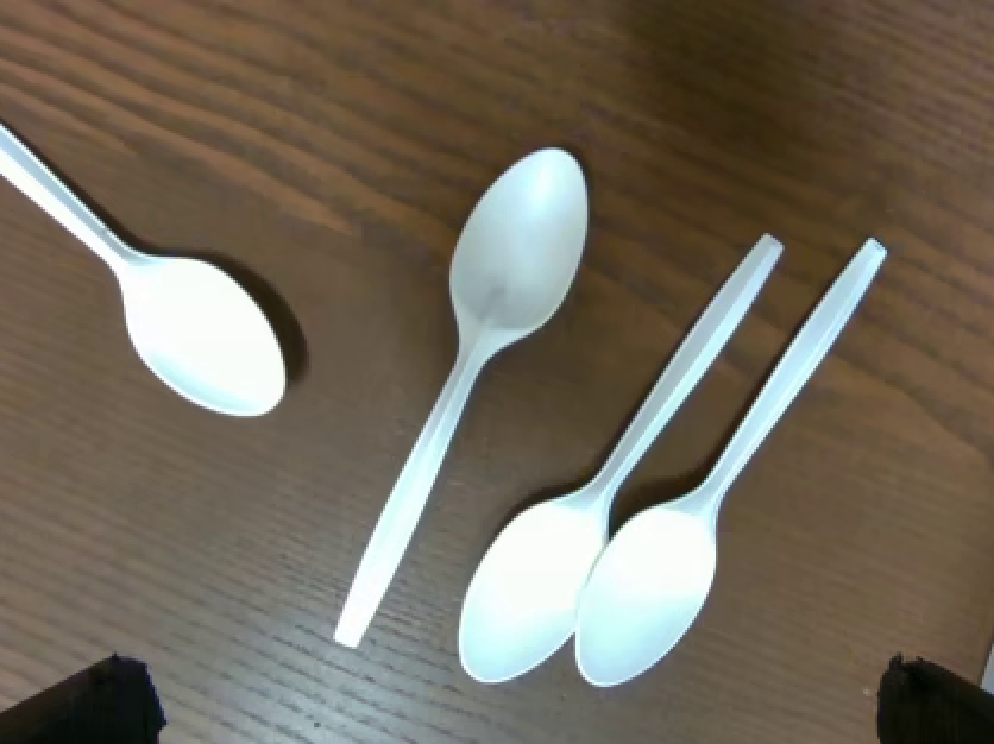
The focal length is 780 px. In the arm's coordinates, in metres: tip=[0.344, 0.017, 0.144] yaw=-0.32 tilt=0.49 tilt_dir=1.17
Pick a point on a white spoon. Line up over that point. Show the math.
White spoon: at (655, 569)
Spot straight below the gripper: (485, 555)
Error right in the picture ≈ 0.053 m
Error up in the picture ≈ -0.005 m
Picture right, in the arm's axes = (cos(yaw), sin(yaw)) = (cos(-0.32), sin(-0.32)) = (0.949, -0.315)
Picture up, in the arm's axes = (-sin(yaw), cos(yaw)) = (0.315, 0.949)
Move = error right × picture right + error up × picture up = 0.053 × (0.949, -0.315) + (-0.005) × (0.315, 0.949) = (0.049, -0.021) m
New position = tip + move = (0.344, 0.017) + (0.049, -0.021) = (0.393, -0.004) m
Length of the move = √(0.049² + (-0.021)²) = 0.053 m
Lined up before moving (within 0.02 m)? 0.053 ≥ 0.02, so no
